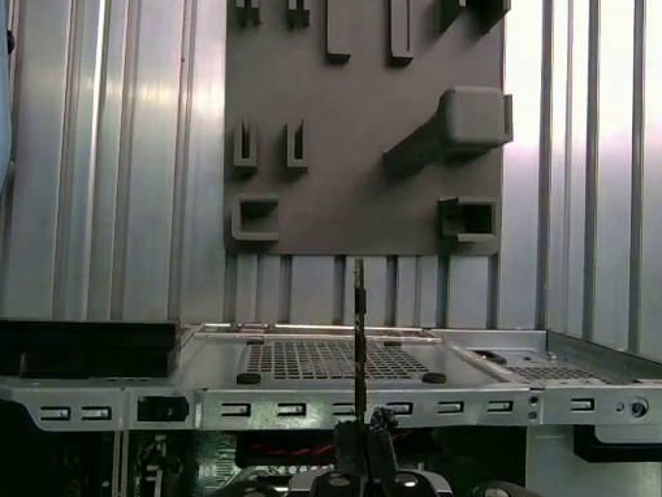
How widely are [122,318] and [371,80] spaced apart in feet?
0.815

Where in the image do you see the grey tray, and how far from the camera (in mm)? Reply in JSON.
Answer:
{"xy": [357, 108], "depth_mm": 376}

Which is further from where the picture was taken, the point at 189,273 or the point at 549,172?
the point at 549,172

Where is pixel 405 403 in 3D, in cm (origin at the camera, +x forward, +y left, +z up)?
(21.4, -3.1, -6.4)

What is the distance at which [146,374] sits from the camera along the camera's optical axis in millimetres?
217

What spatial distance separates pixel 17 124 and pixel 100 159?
0.203ft

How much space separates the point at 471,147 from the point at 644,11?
11.17 inches

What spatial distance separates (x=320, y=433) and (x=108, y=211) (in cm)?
23.6

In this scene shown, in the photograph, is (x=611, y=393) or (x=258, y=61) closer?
(x=611, y=393)

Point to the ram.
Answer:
(360, 329)

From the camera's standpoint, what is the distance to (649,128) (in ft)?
1.338

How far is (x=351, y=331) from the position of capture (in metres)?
0.371

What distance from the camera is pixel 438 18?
1.256ft

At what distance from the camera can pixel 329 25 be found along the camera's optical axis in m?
0.364

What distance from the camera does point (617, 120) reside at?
15.94 inches

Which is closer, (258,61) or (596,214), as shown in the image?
(258,61)

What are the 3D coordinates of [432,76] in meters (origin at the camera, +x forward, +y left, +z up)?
(0.382, -0.076, 0.130)

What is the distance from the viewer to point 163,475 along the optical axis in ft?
0.950

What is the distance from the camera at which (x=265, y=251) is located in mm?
372
